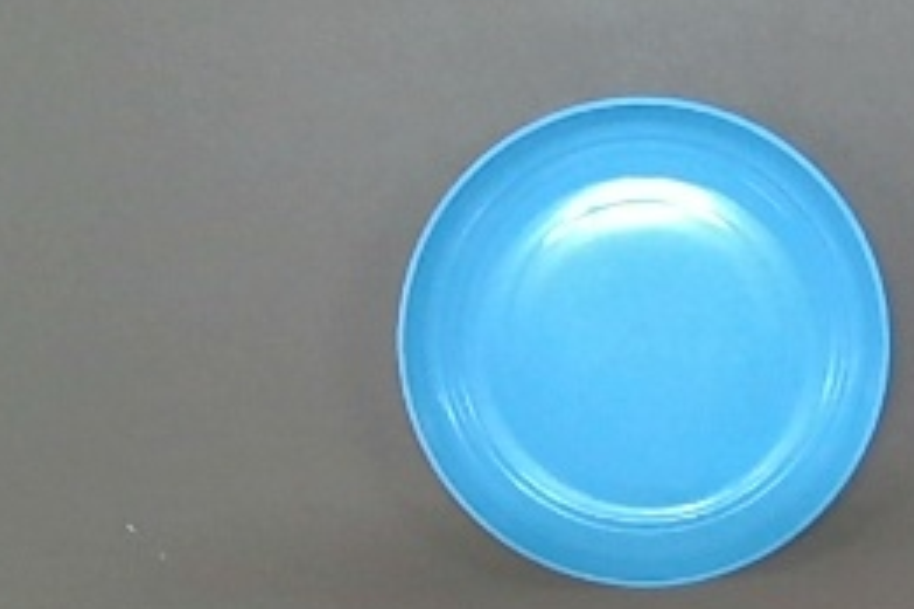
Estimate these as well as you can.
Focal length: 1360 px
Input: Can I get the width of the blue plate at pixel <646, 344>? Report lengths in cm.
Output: Approx. 19.8 cm
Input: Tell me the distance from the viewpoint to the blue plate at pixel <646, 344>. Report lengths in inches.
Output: Approx. 22.2 in
